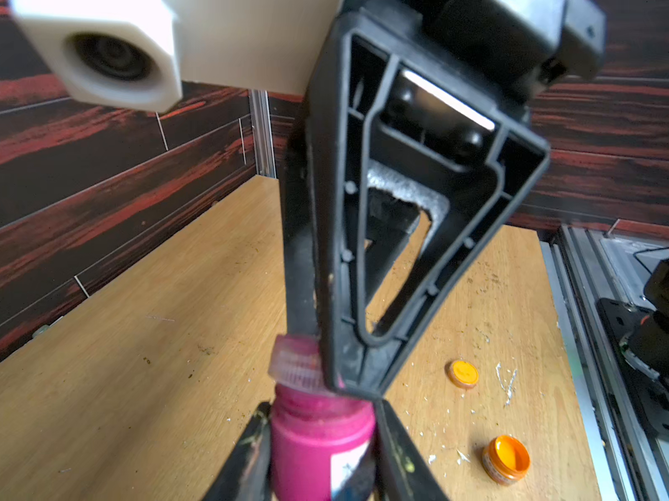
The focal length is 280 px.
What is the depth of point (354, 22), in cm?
6.4
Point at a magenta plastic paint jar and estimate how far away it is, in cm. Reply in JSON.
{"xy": [323, 425], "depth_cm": 7.1}
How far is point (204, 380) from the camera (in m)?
0.349
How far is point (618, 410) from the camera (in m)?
0.330
